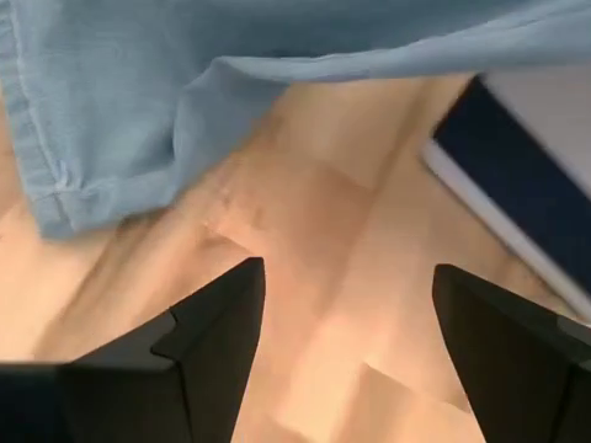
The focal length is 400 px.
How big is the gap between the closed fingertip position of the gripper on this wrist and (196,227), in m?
0.169

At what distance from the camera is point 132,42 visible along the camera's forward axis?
270 mm

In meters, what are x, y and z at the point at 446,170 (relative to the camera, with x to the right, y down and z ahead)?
(0.117, -0.040, 0.306)

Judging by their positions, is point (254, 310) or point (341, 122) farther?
point (341, 122)

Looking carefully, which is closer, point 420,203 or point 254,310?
point 254,310

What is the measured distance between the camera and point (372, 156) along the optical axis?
317 mm

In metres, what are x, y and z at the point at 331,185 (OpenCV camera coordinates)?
(0.027, -0.027, 0.299)

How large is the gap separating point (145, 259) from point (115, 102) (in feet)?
0.337

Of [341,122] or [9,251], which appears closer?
[9,251]

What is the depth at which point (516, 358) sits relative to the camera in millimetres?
70

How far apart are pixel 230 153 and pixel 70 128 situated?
3.85 inches

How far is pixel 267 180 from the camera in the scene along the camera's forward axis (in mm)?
284

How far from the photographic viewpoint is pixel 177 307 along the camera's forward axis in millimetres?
80

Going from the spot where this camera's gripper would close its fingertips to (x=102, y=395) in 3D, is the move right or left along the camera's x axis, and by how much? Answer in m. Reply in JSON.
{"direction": "left", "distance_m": 0.034}

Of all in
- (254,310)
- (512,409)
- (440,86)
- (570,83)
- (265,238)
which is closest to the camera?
(512,409)

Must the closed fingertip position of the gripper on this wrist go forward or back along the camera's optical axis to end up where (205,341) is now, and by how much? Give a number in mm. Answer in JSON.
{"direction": "back", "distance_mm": 41}

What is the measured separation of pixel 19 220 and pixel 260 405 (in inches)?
6.82

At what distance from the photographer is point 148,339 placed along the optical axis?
67 millimetres

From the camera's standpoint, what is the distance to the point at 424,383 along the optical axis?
10.46 inches

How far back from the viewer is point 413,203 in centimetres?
31.4

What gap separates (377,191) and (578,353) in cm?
25.4

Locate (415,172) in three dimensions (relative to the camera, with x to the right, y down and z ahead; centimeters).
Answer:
(9.9, -4.0, 32.5)

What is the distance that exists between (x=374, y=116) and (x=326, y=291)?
154 millimetres

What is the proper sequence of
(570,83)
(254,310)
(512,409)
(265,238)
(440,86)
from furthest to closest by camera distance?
(440,86), (265,238), (570,83), (254,310), (512,409)

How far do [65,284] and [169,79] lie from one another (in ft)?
0.472

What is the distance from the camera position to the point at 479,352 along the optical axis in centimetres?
8.2

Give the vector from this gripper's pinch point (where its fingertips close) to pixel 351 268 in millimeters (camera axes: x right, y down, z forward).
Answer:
(25, 14, 172)
